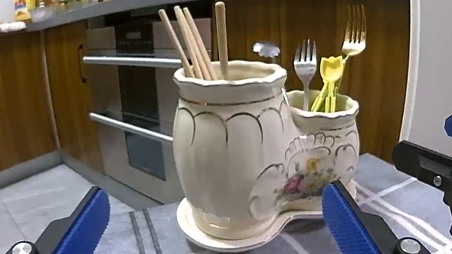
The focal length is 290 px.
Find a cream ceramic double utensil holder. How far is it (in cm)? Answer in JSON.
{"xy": [254, 160], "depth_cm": 19.6}
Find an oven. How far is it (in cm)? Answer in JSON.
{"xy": [131, 58], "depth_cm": 80.8}
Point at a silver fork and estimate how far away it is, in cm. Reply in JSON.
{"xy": [304, 62], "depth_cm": 29.5}
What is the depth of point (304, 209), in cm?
25.3
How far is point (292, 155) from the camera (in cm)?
21.8
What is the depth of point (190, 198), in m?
0.23
